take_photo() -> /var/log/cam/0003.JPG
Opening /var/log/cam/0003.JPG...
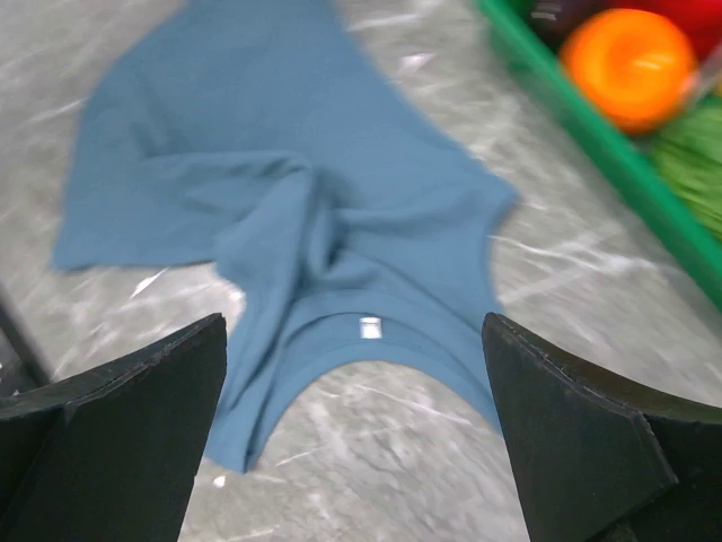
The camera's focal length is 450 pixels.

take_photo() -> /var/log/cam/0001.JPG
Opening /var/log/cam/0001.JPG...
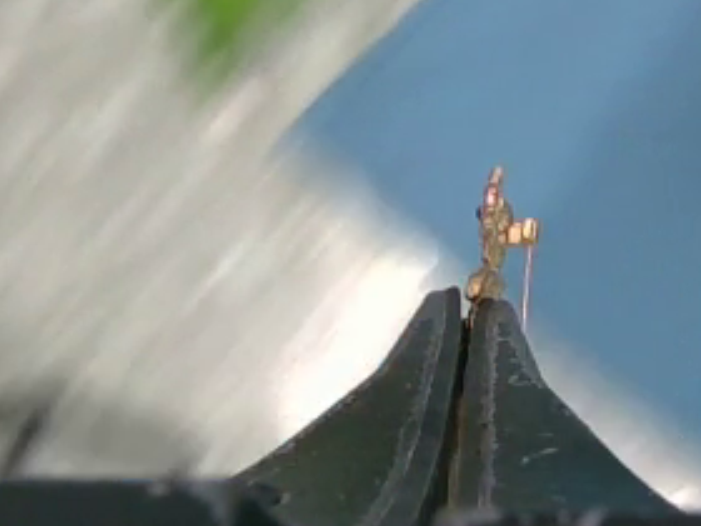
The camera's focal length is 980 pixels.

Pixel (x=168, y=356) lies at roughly 40.5 cm from the camera.
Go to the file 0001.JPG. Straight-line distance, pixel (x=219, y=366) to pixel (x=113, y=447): 5.3 cm.
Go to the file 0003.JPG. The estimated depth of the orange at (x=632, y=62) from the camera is 30.0 cm.
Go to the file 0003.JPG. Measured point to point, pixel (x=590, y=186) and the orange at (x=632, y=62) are 9.0 cm apart.
